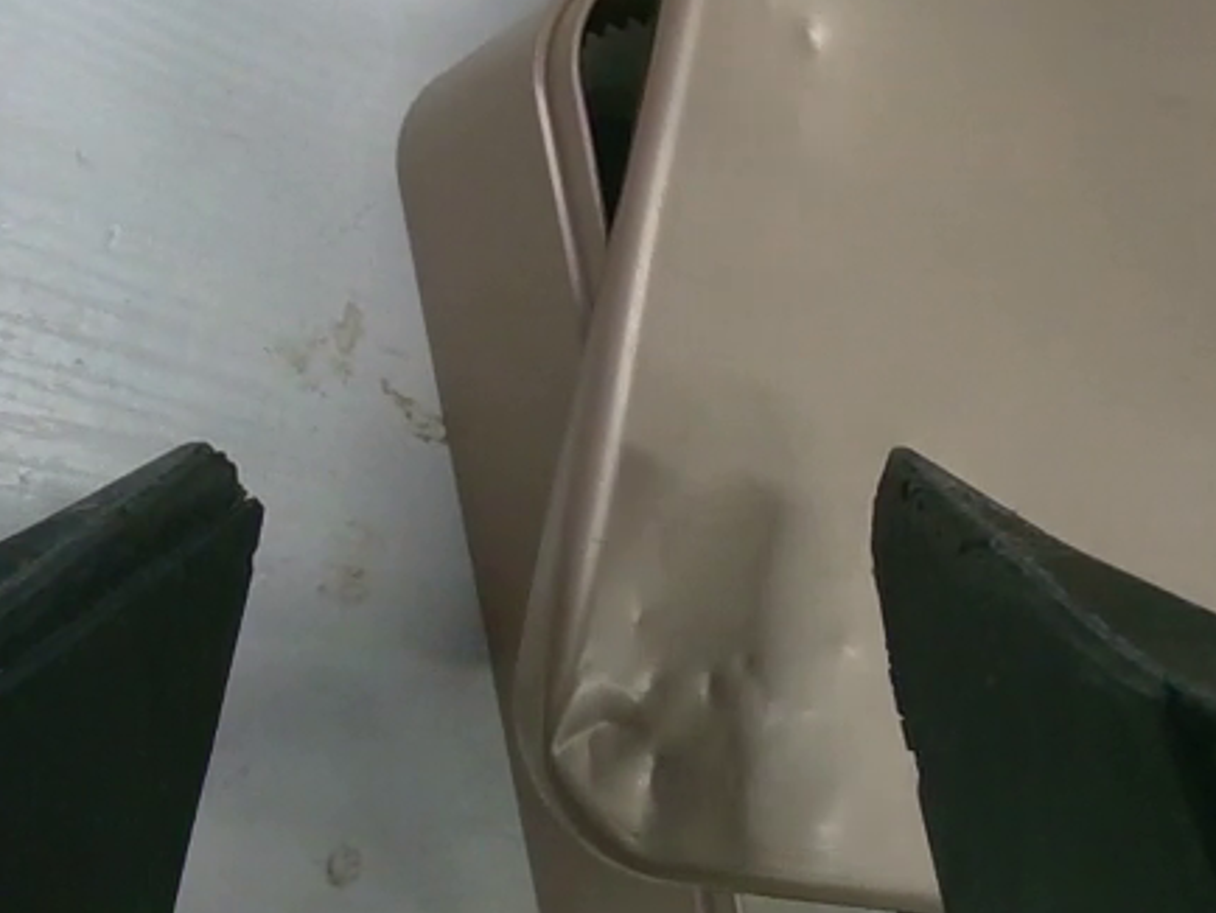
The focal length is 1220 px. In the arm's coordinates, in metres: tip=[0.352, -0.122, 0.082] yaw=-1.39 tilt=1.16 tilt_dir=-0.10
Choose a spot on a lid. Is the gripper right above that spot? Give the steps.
Lid: at (1113, 166)
Going straight down, the gripper lands at: (340, 491)
Error right in the picture ≈ 0.084 m
Error up in the picture ≈ 0.048 m
Picture right, in the arm's axes = (cos(yaw), sin(yaw)) = (cos(-1.39), sin(-1.39)) = (0.180, -0.984)
Picture up, in the arm's axes = (-sin(yaw), cos(yaw)) = (0.984, 0.180)
Move = error right · picture right + error up · picture up = 0.084 · (0.180, -0.984) + 0.048 · (0.984, 0.180) = (0.062, -0.074) m
New position = tip + move = (0.352, -0.122) + (0.062, -0.074) = (0.414, -0.196) m
Distance to move = √(0.062² + (-0.074)²) = 0.097 m
Lined up (within 0.02 m)? 0.097 ≥ 0.02, so no
